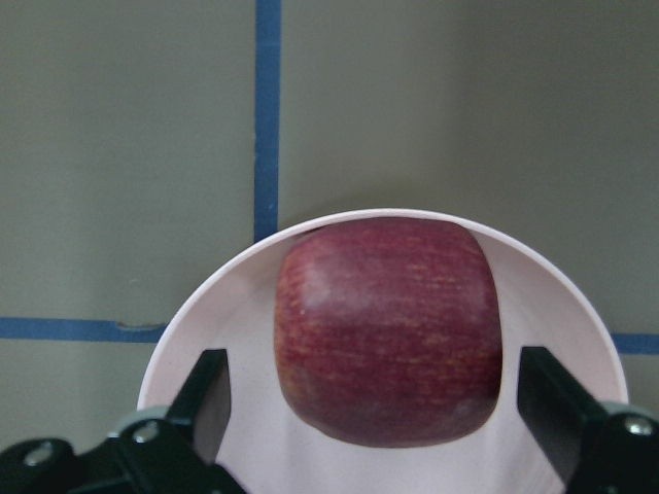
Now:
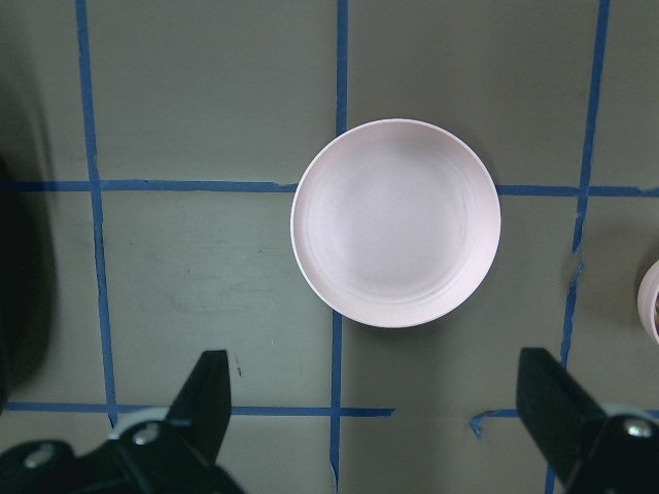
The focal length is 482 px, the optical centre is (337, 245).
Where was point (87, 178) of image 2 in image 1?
out of view
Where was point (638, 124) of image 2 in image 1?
out of view
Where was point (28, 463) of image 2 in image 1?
on the gripper
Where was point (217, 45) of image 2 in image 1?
out of view
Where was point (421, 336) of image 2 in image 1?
out of view
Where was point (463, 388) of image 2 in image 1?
out of view
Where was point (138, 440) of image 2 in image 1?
on the gripper
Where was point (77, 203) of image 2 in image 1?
out of view
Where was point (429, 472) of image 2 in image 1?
out of view
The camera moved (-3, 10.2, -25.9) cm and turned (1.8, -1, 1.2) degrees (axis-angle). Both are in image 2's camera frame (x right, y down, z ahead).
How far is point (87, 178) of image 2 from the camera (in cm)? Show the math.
In image 1: out of view, so can't triangulate
Depth by eye ≈ 46.7 cm
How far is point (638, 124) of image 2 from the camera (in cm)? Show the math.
In image 1: out of view, so can't triangulate
Depth by eye ≈ 46.1 cm
